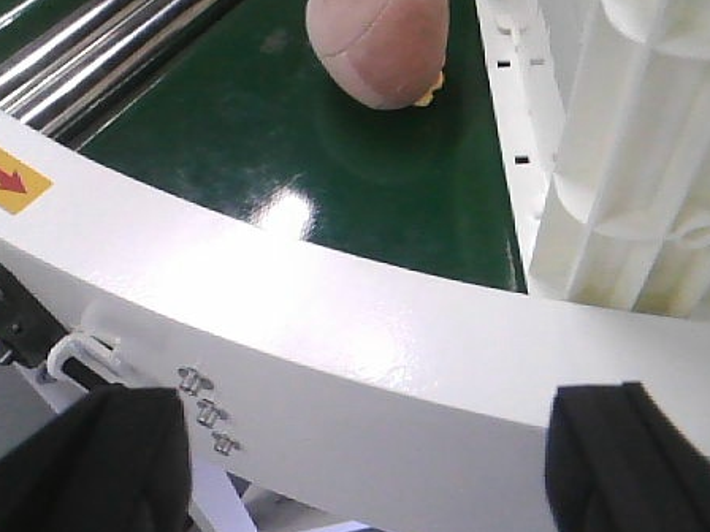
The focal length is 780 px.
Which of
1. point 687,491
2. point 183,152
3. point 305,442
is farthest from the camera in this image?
point 183,152

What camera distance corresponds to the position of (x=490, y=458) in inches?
13.53

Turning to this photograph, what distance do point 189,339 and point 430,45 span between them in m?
0.199

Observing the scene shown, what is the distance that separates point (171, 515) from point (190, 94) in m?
0.414

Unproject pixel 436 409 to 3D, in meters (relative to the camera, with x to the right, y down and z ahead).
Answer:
(0.033, 0.058, 0.321)

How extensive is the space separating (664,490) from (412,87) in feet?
1.193

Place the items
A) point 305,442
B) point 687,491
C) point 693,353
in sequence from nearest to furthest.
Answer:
point 687,491
point 693,353
point 305,442

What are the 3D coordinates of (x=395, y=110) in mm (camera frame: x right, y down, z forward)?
(23, -92, 458)

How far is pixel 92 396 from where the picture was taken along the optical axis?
4.13 inches

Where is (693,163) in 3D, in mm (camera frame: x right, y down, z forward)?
(116, -35, 269)

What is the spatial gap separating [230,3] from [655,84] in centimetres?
36.2

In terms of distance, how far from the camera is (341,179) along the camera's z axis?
0.434 m

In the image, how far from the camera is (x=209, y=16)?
52.9cm

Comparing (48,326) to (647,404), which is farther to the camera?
(48,326)

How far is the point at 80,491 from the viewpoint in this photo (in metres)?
0.089

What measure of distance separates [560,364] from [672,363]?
45 millimetres

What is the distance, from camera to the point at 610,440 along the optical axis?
0.097 meters

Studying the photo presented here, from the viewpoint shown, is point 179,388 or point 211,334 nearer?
point 211,334

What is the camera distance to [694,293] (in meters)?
0.330

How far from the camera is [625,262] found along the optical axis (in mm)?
319

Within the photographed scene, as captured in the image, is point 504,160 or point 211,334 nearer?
point 211,334

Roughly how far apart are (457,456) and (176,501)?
0.861 ft

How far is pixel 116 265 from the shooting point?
367 mm
